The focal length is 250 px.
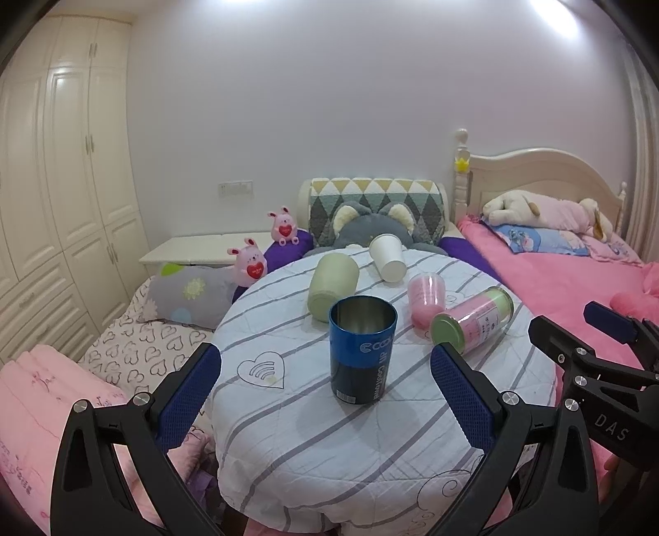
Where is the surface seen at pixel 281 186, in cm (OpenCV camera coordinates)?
(-24.4, -48.5, 138.2)

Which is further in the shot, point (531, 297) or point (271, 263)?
point (271, 263)

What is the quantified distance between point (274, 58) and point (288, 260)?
3.723 feet

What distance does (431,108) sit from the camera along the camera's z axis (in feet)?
3.38

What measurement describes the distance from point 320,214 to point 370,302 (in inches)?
38.86

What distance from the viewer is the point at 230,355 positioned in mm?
329

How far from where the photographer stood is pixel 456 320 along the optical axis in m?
0.28

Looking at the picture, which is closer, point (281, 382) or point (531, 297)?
point (281, 382)

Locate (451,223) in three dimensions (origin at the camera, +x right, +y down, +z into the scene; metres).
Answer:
(0.685, -0.258, 1.233)

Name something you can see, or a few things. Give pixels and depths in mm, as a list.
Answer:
- striped table (309, 433): 225 mm

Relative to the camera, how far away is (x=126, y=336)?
944 millimetres

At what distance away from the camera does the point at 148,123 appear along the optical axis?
1.25 meters

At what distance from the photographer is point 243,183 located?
55.25 inches

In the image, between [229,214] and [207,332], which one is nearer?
[207,332]

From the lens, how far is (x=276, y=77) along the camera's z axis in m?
1.06

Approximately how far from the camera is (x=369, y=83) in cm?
102.4

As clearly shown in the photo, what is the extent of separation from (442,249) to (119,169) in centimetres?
217.9

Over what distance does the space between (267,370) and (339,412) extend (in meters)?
0.11
